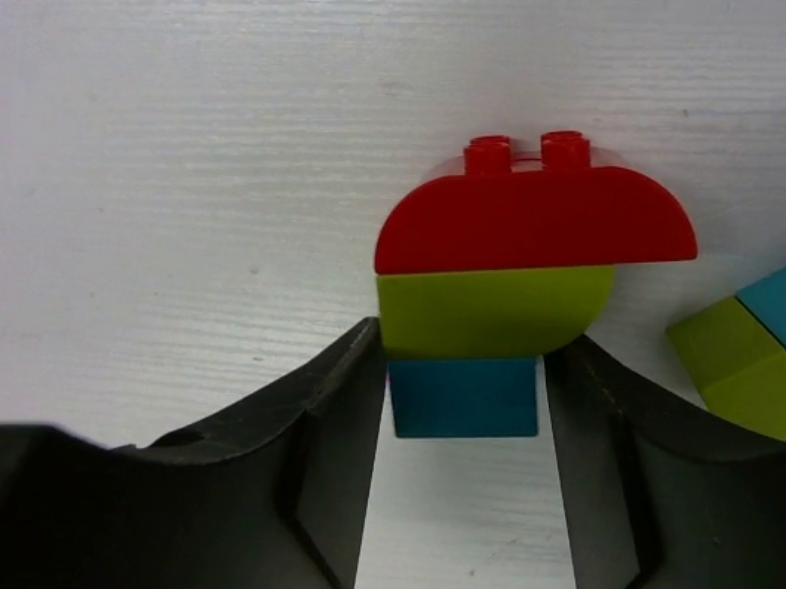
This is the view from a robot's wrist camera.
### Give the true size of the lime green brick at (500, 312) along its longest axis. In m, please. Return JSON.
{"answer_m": 0.045}

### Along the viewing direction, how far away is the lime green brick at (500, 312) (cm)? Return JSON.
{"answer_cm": 11.9}

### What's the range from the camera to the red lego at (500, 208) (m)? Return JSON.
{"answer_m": 0.111}

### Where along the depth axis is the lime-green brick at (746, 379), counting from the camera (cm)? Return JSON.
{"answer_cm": 11.8}

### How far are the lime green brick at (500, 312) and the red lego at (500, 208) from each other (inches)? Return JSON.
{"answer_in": 0.9}

